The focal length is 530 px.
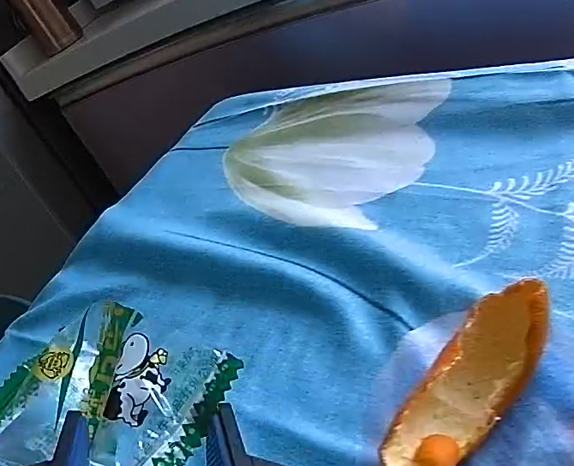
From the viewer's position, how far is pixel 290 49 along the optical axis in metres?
0.59

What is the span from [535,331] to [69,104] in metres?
0.71

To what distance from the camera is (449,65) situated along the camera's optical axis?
1.821 ft

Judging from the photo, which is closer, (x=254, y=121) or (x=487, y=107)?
(x=487, y=107)

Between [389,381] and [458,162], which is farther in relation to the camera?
[458,162]

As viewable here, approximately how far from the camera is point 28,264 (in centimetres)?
84.7

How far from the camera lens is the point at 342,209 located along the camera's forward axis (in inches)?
10.94

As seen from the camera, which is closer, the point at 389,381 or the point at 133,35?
the point at 389,381

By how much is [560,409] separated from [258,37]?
53.0cm

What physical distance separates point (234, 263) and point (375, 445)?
0.423 feet

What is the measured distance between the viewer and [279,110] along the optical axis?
389 mm

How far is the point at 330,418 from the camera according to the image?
18.7 cm

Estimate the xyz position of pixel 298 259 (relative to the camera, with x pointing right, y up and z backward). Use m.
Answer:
(0.006, -0.013, -0.262)

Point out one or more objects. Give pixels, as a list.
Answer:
- clear candy wrapper (122, 414)

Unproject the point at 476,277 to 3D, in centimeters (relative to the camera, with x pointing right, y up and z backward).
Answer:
(8.1, -1.6, -21.2)

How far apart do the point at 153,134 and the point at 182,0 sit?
0.695ft

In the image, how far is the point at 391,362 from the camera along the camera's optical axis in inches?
7.73

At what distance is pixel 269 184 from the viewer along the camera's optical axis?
0.33 meters
